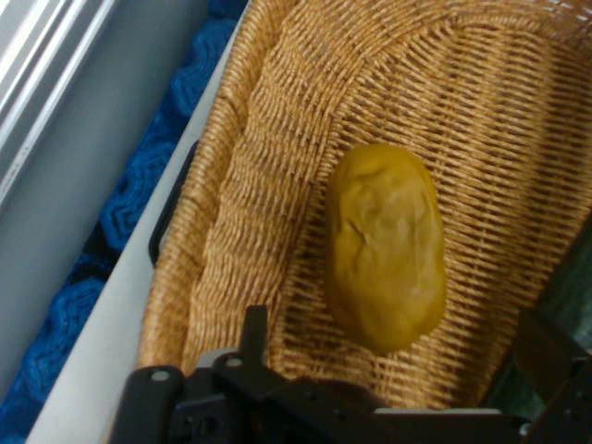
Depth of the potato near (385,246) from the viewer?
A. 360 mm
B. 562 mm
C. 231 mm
C
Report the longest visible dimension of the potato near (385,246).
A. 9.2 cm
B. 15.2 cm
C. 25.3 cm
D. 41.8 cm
A
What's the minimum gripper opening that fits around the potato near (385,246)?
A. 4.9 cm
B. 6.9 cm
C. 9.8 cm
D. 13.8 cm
A
